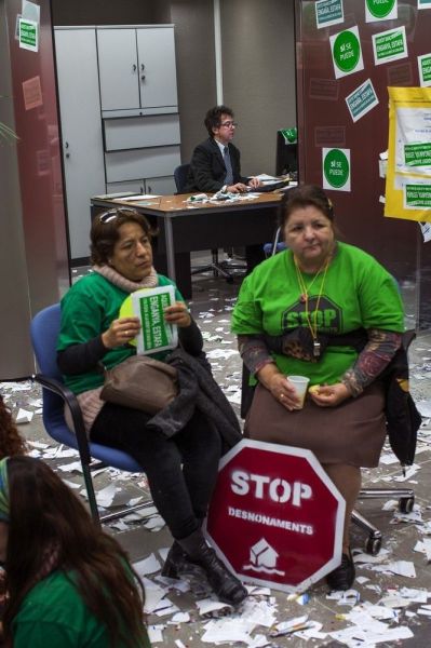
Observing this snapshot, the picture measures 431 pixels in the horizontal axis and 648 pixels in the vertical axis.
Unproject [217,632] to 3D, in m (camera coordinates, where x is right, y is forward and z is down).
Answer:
(0.01, 2.99, 0.97)

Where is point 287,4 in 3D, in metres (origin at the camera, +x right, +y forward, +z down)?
(0.73, 9.59, -3.23)

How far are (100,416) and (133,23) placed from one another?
7862mm

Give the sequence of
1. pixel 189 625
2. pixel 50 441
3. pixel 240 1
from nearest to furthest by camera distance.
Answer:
pixel 189 625 → pixel 50 441 → pixel 240 1

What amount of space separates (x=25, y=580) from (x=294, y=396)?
1.72 m

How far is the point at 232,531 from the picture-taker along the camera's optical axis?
330 centimetres

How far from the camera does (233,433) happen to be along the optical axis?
338cm

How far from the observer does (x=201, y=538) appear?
125 inches

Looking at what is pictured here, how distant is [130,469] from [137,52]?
23.5 feet

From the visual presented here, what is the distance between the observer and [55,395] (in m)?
3.55

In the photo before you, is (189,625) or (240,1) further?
(240,1)

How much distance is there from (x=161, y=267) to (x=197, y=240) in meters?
0.83

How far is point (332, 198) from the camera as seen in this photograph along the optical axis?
5820 mm

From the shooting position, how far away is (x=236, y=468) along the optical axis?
3322 mm

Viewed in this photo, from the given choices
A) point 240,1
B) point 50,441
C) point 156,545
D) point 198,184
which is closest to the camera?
point 156,545

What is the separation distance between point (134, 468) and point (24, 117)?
9.43 ft

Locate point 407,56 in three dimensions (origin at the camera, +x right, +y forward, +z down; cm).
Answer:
(104, 515, -145)

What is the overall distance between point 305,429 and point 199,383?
408 mm

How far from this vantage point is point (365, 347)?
3.31 meters

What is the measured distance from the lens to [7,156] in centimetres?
536

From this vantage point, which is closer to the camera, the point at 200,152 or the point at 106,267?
the point at 106,267

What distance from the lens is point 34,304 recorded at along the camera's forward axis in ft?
18.6

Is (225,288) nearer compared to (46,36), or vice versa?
(46,36)
